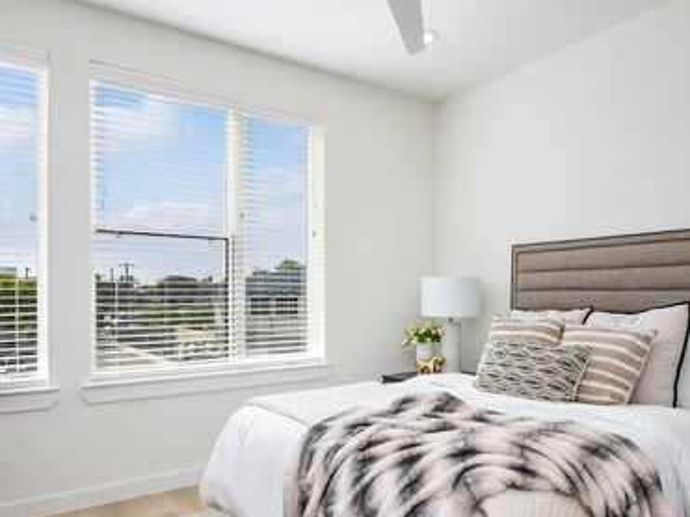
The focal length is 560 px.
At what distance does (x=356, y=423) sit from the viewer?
206cm

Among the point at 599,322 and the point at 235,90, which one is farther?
the point at 235,90

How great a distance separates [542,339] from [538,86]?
194 centimetres

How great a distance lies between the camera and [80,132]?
3.40 meters

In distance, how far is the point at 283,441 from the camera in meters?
2.23

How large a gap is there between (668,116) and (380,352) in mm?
2598

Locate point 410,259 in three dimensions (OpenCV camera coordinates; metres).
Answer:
(0.56, 0.02, 4.69)

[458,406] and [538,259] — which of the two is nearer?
[458,406]

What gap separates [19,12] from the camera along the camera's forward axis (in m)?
3.26

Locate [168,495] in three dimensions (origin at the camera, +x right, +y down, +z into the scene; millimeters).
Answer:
(-1066, 1452, 3451)

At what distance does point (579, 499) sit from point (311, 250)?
298cm

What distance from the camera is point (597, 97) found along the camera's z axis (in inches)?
139

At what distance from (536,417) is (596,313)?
3.83ft

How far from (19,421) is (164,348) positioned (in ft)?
2.81

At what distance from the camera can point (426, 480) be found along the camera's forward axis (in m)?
1.57

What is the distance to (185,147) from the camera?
381 cm

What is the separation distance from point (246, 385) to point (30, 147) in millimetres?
1905

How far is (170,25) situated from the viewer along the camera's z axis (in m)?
3.67

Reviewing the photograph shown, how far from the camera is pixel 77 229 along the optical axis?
11.0 feet

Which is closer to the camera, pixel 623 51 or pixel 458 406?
pixel 458 406

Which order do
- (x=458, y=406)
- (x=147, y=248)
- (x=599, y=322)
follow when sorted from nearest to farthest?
(x=458, y=406) < (x=599, y=322) < (x=147, y=248)

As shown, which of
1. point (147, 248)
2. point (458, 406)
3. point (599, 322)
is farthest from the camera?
point (147, 248)

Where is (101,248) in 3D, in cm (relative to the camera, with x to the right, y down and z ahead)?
(-144, -5, 349)
